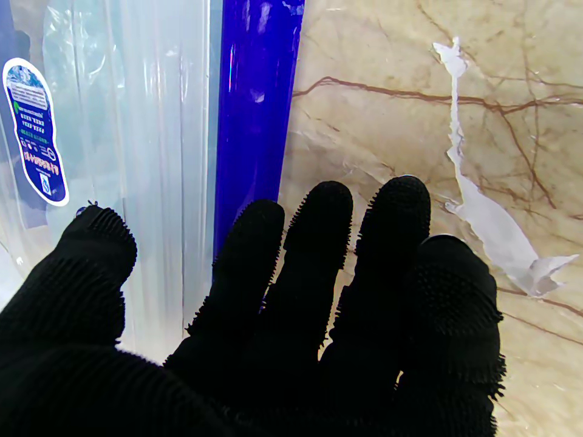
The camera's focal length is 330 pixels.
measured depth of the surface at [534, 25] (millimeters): 102
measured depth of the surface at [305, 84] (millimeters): 138
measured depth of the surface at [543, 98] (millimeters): 106
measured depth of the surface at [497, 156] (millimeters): 115
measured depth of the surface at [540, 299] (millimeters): 122
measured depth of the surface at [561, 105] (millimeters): 104
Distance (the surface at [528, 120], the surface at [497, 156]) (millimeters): 12
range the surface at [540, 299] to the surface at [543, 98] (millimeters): 66
